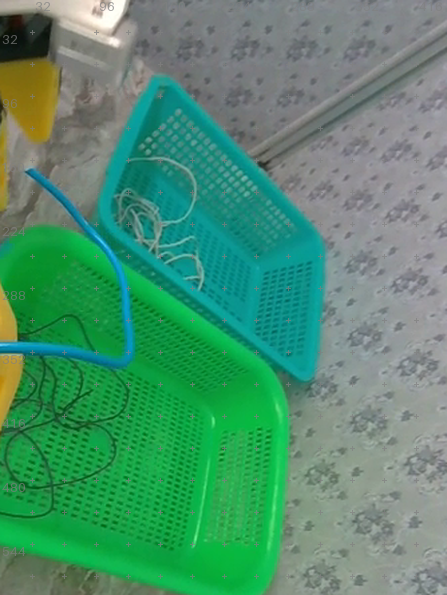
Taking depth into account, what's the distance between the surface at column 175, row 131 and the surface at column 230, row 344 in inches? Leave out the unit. 11.4
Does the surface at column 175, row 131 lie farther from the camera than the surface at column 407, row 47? No
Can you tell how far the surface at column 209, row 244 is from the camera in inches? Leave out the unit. 30.1
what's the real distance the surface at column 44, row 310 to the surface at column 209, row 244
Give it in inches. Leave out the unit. 12.1
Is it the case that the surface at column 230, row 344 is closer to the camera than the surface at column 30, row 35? No
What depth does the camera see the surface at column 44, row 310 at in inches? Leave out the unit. 20.4
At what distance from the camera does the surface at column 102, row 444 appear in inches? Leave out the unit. 20.5
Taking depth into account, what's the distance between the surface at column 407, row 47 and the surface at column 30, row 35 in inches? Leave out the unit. 27.1
